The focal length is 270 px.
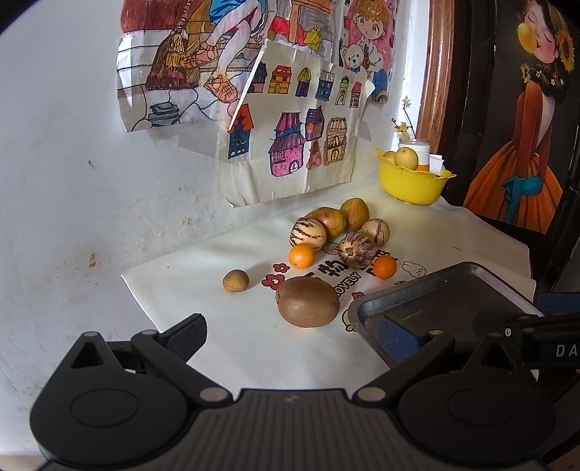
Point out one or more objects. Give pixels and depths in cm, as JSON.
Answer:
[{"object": "brown kiwi", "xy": [308, 301], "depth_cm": 25.4}, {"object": "yellow bowl", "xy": [411, 181], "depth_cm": 56.4}, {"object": "white printed cloth", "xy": [203, 290], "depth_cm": 30.4}, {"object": "small tan round fruit", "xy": [236, 281], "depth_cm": 29.6}, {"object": "empty metal tray", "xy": [446, 290], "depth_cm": 35.0}, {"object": "white wall", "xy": [73, 181], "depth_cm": 21.8}]

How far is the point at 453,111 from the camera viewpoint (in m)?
0.692

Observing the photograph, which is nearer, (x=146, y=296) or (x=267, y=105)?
(x=146, y=296)

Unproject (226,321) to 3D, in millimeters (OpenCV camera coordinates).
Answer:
(-69, 74, 271)

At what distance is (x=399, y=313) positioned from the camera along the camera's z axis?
0.306 meters

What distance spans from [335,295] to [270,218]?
245 millimetres

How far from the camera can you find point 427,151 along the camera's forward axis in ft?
1.859

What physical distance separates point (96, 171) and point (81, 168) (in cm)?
2.0

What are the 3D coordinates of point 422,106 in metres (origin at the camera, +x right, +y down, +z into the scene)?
(0.371, -0.416, 0.624)

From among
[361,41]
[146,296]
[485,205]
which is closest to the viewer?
[146,296]

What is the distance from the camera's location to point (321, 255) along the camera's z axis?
0.398 m

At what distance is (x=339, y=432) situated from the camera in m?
0.046

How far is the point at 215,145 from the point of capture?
34.3cm

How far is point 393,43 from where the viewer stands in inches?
20.15

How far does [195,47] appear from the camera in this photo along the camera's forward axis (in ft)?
0.796

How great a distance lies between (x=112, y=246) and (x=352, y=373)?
0.317 meters

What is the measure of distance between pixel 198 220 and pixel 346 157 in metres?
0.370

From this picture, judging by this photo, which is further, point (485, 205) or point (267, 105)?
point (485, 205)
